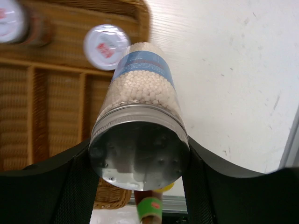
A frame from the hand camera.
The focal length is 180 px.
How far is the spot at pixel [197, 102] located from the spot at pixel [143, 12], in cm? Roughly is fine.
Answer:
20 cm.
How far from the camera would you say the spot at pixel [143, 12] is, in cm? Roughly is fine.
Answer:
28 cm.
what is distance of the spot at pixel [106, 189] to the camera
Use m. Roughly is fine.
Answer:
0.41 m.
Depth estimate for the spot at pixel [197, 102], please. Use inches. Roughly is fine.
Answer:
15 in.
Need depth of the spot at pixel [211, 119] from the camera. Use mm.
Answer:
402 mm.
